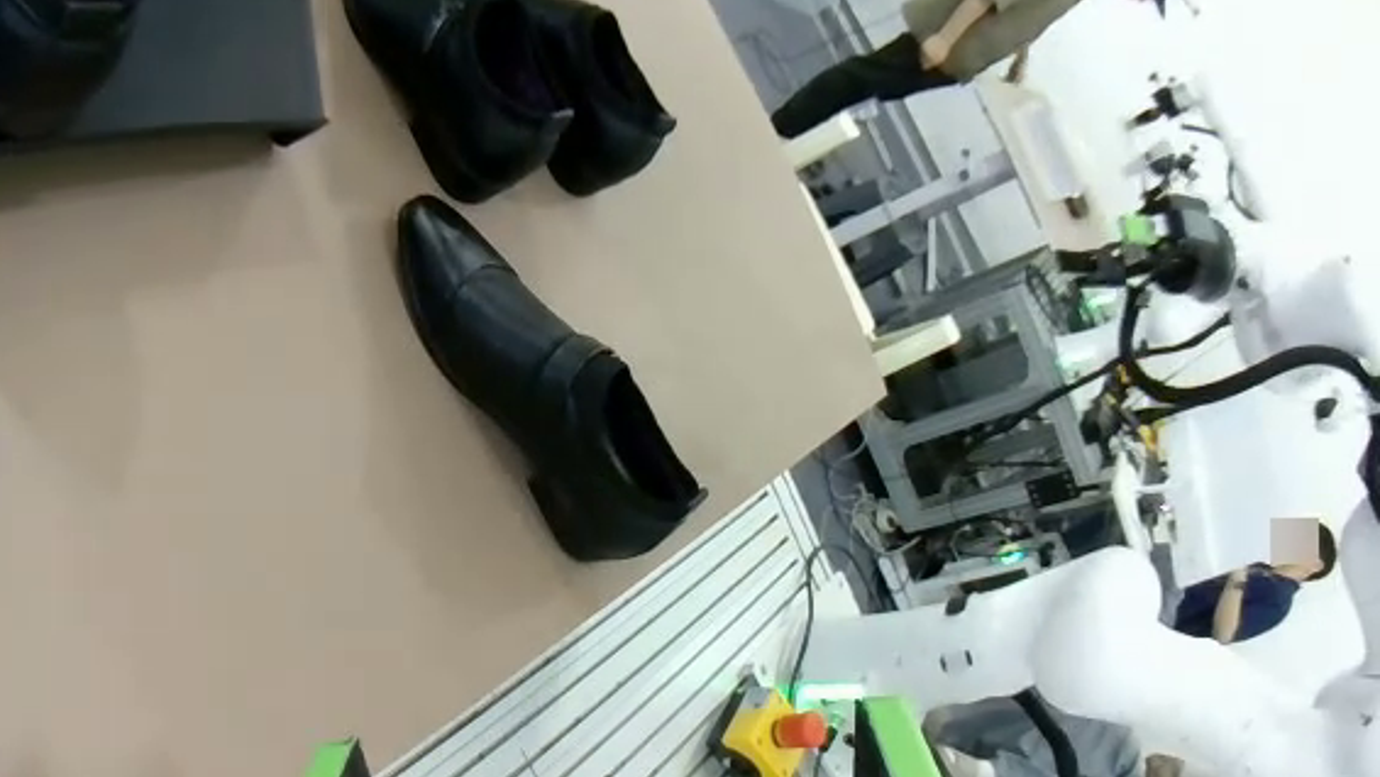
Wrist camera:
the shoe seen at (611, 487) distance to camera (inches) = 21.1
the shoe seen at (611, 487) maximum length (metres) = 0.273
